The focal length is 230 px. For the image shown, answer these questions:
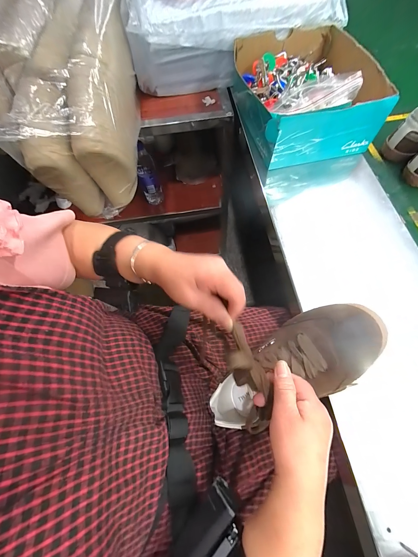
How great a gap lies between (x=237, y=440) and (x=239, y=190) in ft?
3.24

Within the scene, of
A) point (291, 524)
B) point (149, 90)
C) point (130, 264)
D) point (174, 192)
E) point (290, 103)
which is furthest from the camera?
point (174, 192)

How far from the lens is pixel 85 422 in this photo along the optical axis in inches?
7.00

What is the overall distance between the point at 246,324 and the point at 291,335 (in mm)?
98

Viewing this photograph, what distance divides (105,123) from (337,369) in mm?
521

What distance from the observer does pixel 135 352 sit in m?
0.26

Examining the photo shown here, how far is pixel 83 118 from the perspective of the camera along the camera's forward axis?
1.218 ft

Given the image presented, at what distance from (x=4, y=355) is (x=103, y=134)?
0.39m

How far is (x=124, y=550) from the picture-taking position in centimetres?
18.7

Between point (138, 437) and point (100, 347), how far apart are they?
91mm

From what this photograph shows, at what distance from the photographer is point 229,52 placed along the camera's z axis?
20.75 inches

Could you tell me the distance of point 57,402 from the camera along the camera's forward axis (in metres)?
0.17

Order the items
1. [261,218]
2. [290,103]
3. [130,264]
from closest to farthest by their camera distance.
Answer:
[130,264] < [290,103] < [261,218]

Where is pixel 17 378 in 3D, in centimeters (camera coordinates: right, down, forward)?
(-12.9, 6.8, 15.6)

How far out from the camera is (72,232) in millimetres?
305

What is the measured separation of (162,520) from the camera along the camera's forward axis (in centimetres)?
24.3

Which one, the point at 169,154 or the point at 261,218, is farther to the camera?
the point at 261,218

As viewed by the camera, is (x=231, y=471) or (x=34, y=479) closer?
(x=34, y=479)

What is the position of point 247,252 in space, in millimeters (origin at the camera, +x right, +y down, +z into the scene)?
(225, -150, 1344)

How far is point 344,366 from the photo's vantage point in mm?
265

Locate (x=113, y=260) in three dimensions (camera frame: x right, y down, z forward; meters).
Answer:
(-0.121, -0.023, 0.292)

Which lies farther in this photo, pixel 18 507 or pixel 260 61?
pixel 260 61

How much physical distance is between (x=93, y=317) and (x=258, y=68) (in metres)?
0.61
